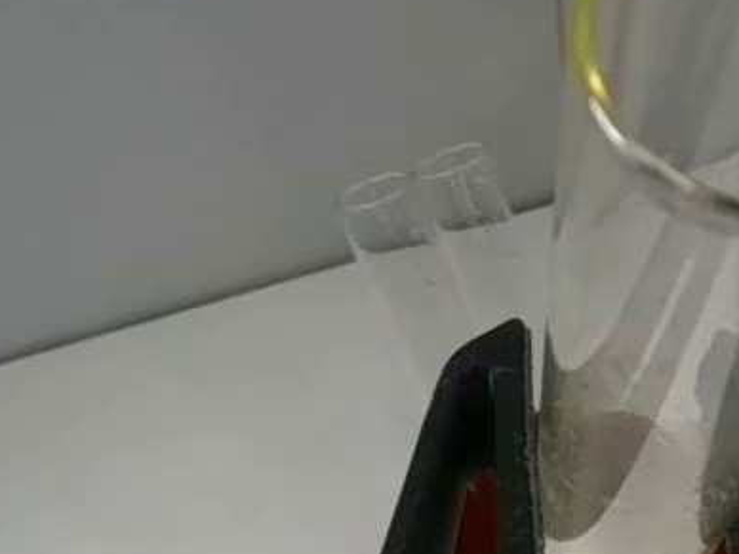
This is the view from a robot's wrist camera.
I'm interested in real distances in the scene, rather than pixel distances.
direct distance the point at x=313, y=181–the point at x=551, y=96 ... 3.4 in
Euclidean the point at x=267, y=231–the point at x=538, y=98 ... 4.2 in
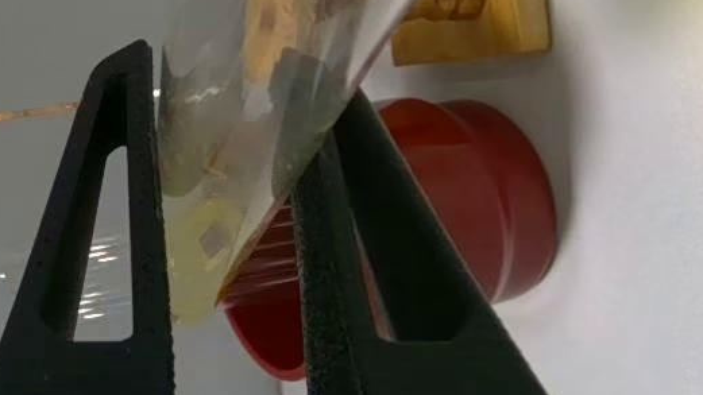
direct distance the point at x=226, y=359–the point at x=223, y=349 ... 0.2 in
Euclidean the point at x=532, y=105–the point at x=462, y=31 ... 1.3 in
